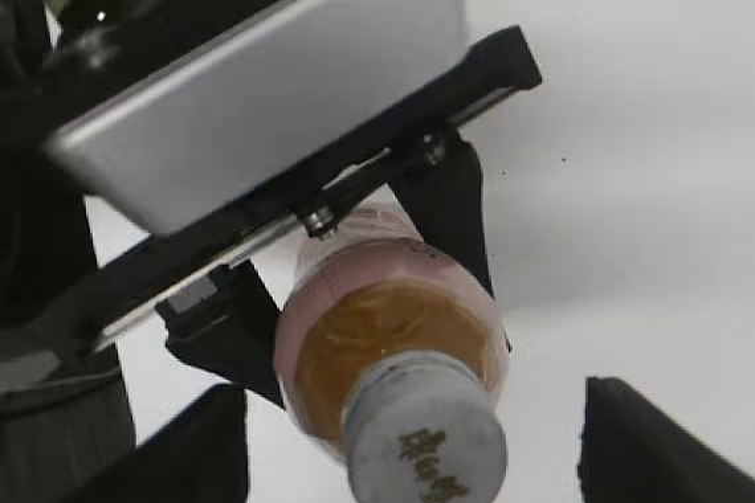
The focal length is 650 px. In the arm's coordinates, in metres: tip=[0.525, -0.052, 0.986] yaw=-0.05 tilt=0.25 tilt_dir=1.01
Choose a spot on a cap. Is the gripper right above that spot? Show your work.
Cap: pixel (425, 444)
Going straight down, the gripper lands at: (420, 429)
Gap right in the picture ≈ 0.000 m
Gap up in the picture ≈ 0.002 m
Picture right, in the arm's axes = (cos(yaw), sin(yaw)) = (cos(-0.05), sin(-0.05)) = (0.999, -0.050)
Picture up, in the arm's axes = (-sin(yaw), cos(yaw)) = (0.050, 0.999)
Move = gap right * picture right + gap up * picture up = 0.000 * (0.999, -0.050) + 0.002 * (0.050, 0.999) = (0.000, 0.002) m
Goal = tip + move = (0.525, -0.052) + (0.000, 0.002) = (0.525, -0.050) m
Distance to move = sqrt(0.000^2 + 0.002^2) = 0.002 m
Lined up (within 0.02 m)? 0.002 < 0.02, so yes
